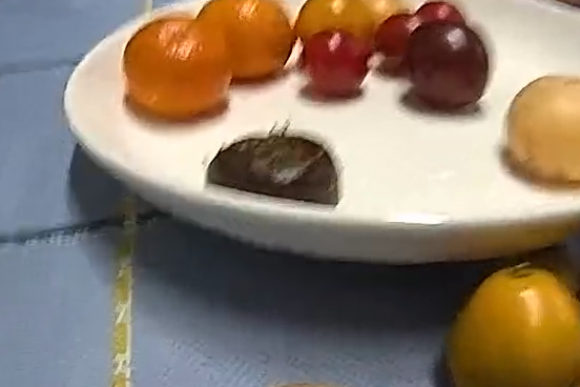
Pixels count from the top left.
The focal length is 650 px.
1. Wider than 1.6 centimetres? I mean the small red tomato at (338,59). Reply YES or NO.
YES.
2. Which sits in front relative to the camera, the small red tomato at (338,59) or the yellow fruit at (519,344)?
The yellow fruit.
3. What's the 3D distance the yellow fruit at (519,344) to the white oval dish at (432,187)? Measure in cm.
~9.0 centimetres.
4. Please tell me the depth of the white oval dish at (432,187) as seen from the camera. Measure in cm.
~22.1 centimetres.
